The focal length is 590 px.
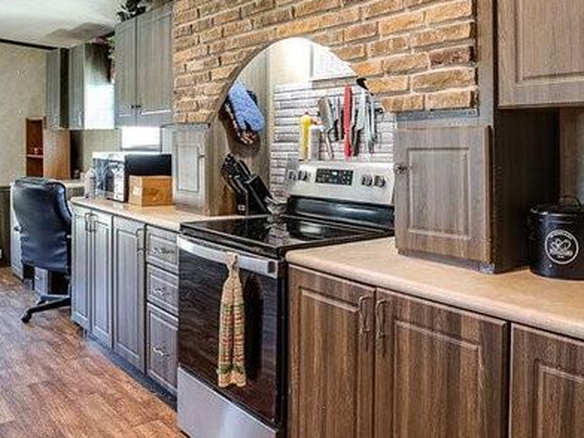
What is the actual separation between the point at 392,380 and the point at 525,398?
1.43 ft

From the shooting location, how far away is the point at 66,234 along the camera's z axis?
441cm

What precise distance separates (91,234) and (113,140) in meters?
2.07

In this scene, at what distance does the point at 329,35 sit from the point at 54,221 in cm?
286

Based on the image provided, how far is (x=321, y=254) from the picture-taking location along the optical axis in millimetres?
2061

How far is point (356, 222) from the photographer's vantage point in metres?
2.63

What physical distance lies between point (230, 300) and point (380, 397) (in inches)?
27.2

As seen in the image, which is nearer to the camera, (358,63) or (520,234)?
(520,234)

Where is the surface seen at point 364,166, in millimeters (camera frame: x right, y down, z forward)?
(332, -242, 2585)

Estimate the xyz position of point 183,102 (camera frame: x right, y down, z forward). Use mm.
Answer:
(-609, -688, 3424)

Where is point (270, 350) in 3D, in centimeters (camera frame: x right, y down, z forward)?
(-6, 45, 214)

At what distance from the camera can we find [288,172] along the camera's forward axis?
3.10 metres

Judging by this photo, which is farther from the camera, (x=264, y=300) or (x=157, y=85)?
(x=157, y=85)

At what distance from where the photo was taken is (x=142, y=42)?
160 inches

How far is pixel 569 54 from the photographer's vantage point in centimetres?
154

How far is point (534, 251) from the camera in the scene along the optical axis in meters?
1.76

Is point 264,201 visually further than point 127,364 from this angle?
No

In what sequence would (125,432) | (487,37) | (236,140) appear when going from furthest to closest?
(236,140), (125,432), (487,37)

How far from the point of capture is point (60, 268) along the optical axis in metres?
4.46

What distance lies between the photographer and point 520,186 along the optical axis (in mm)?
1823

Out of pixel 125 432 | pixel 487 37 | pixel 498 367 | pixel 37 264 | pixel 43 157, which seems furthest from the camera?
pixel 43 157

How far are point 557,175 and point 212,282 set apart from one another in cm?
137

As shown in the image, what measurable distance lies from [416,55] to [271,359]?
1174 mm
